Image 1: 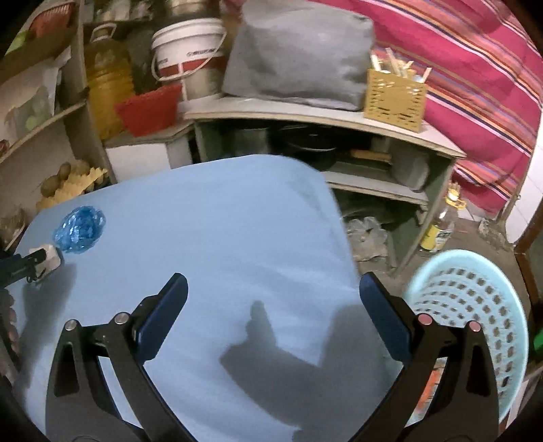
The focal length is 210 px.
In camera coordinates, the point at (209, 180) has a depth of 33.2 cm.
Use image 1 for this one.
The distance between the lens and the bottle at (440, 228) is 67.8 cm.
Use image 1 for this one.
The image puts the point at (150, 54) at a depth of 59.1 cm.
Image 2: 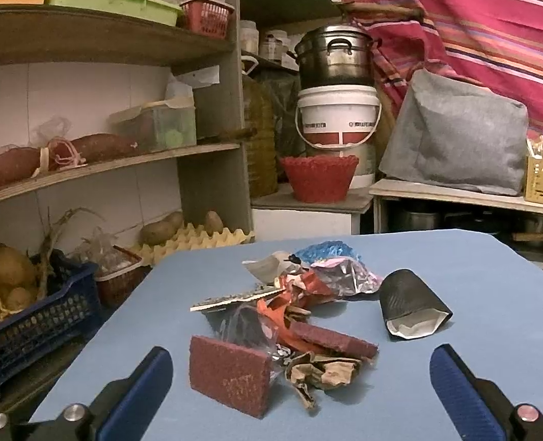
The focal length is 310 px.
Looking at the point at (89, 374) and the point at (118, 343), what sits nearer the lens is the point at (89, 374).
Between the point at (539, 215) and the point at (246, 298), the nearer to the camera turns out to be the point at (246, 298).
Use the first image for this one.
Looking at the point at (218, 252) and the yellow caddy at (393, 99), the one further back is the yellow caddy at (393, 99).
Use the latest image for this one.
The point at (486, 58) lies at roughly 88.3 cm from the camera.
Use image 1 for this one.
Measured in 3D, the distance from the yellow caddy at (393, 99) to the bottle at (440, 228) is 61.2 cm.
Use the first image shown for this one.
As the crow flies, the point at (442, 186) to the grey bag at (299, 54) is 53.0 cm.
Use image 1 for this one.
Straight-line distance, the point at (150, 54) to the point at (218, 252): 94.9 cm.
